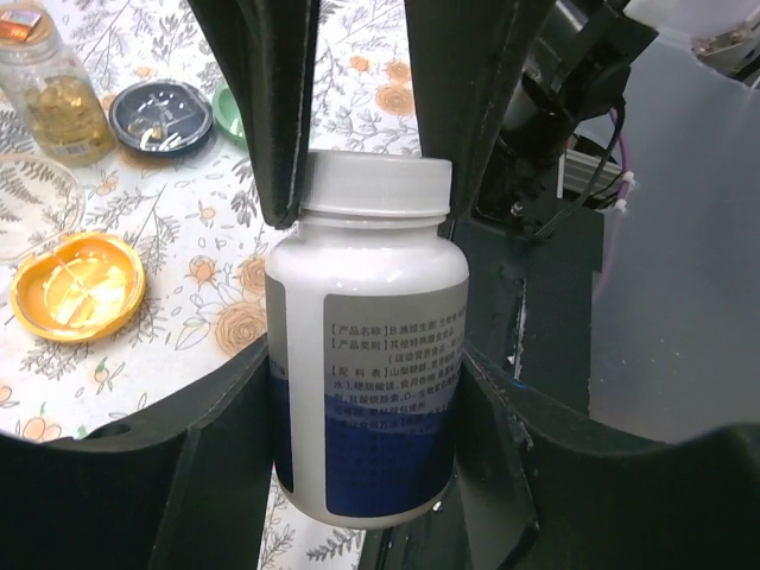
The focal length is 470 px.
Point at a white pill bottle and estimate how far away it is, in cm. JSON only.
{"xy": [368, 287], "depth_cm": 9.4}
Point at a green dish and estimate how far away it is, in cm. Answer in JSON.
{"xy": [226, 107], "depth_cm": 37.1}
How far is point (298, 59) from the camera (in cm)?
8.1
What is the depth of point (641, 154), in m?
0.457
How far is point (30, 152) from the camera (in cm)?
34.0
